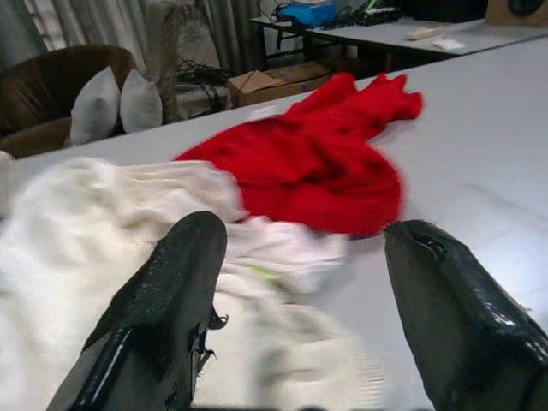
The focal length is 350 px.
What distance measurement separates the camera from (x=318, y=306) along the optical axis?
25.4cm

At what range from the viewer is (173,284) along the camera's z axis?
0.066 meters

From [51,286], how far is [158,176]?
0.338ft

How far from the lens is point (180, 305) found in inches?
2.55

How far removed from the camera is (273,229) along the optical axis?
10.93 inches

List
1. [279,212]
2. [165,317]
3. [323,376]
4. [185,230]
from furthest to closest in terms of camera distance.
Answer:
[279,212]
[323,376]
[185,230]
[165,317]

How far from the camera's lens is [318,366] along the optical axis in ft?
0.665

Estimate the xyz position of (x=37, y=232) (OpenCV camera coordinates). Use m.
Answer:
(-0.148, 0.017, 0.211)

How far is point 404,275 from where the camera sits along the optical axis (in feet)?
0.293

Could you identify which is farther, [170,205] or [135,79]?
[135,79]

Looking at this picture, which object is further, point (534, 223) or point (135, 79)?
point (135, 79)

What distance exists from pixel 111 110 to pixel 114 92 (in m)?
0.101

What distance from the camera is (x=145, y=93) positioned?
116.7 centimetres

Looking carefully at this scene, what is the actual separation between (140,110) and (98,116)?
5.41 inches

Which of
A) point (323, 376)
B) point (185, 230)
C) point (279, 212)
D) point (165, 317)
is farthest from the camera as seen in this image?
point (279, 212)

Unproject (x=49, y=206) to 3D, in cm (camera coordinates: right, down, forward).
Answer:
(-14.8, 0.1, 22.3)

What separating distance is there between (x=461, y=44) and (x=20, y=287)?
3.397ft

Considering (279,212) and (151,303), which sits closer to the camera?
(151,303)

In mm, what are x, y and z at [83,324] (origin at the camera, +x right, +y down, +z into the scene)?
(-100, 62, 177)

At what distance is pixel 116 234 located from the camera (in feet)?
0.717

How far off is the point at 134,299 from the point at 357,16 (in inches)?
58.04

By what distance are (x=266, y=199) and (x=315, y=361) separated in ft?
0.429

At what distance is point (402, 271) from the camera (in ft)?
0.298
